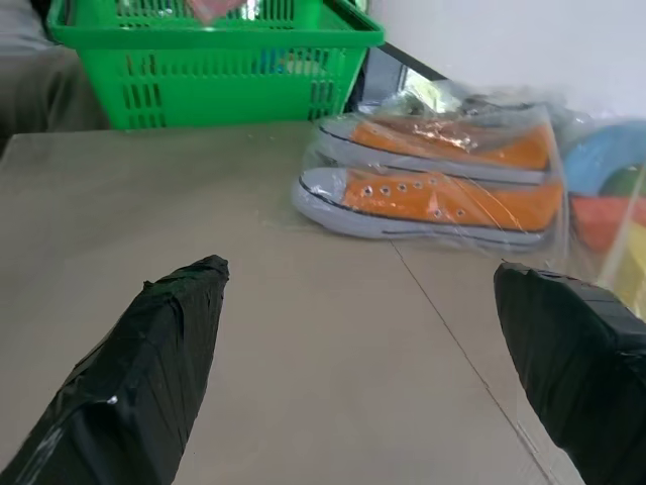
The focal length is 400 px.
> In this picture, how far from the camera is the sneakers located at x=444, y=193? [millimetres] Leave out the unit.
381
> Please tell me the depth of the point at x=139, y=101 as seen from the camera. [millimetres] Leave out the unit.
476
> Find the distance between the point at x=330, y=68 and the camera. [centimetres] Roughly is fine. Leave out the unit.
53
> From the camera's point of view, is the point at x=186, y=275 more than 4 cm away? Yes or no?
Yes
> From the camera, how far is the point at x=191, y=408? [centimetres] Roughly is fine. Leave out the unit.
8
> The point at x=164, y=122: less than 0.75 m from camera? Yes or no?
Yes
